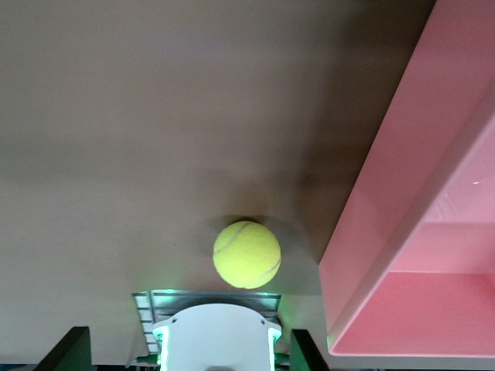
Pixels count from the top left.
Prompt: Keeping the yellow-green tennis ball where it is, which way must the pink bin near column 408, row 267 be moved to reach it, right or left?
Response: left

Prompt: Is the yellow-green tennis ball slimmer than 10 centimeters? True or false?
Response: True

